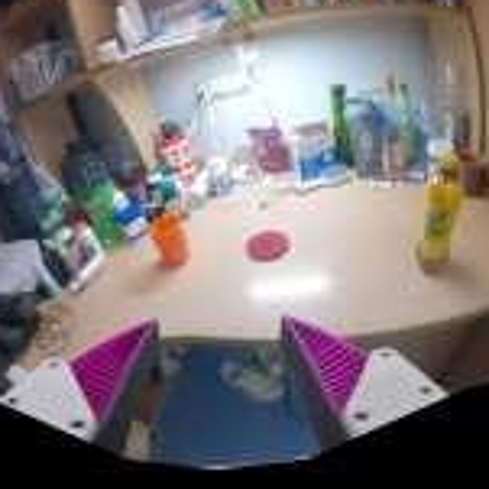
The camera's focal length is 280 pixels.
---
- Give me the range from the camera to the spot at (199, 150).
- 106.3 centimeters
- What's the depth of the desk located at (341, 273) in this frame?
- 49.7 centimeters
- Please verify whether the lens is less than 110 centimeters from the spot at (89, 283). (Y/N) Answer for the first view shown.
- Y
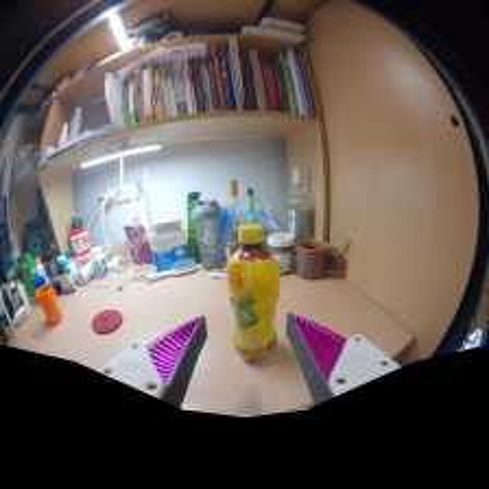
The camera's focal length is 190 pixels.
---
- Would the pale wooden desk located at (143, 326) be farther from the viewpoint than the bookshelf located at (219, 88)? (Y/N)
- N
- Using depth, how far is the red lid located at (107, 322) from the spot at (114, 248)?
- 45.0 centimeters
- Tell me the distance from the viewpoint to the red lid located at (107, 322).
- 32.4 centimeters
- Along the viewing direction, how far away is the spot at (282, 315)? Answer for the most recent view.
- 37.4 centimeters
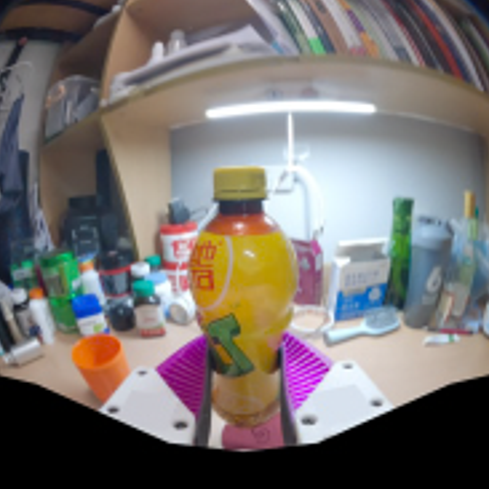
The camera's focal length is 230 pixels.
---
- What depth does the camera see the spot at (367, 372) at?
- 28.3 centimeters
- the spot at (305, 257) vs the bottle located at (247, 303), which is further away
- the spot at (305, 257)
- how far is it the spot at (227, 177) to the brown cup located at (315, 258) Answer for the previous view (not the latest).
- 52.9 centimeters
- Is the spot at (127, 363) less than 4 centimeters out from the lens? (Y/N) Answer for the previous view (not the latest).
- N
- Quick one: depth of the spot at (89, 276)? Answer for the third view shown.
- 43.9 centimeters
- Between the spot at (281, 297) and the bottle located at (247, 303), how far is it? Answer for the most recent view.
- 1.5 centimeters
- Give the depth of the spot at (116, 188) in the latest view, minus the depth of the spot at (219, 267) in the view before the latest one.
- 18.5 centimeters
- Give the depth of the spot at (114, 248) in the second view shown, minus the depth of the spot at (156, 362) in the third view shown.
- 32.7 centimeters
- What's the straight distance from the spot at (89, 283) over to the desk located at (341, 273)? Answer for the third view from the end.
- 58.0 centimeters
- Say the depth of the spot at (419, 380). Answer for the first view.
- 7.5 centimeters
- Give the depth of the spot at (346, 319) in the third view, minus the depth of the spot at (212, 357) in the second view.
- 16.8 centimeters
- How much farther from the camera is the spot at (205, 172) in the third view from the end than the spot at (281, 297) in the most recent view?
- 75.9 centimeters
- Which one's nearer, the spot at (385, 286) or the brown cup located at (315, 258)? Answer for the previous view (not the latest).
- the spot at (385, 286)
